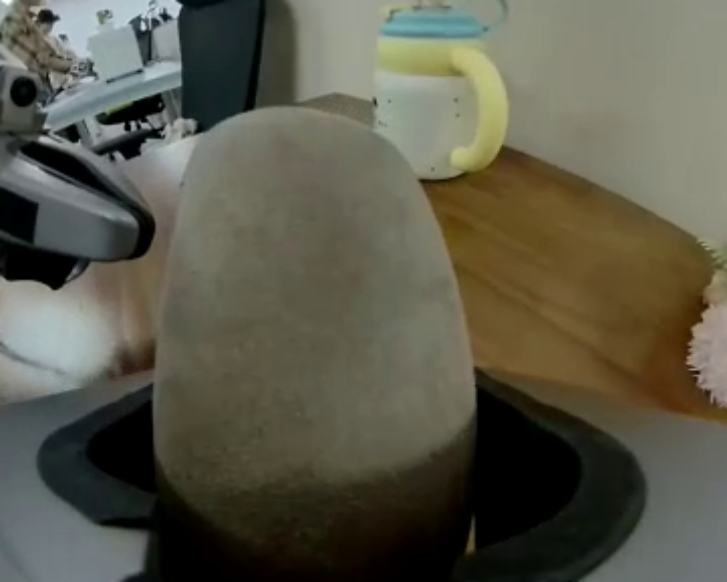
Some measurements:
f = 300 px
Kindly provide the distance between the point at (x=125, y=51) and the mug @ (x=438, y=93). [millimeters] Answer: Close to 1769 millimeters.
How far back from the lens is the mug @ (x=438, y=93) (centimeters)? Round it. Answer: It's roughly 23 centimeters from the lens.
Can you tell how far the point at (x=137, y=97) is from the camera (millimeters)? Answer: Looks like 919 millimeters.
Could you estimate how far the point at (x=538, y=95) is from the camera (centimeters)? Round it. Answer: Roughly 30 centimeters from the viewpoint.
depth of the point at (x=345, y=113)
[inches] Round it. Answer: Approximately 18 inches.
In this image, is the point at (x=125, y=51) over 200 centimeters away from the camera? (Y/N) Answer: N
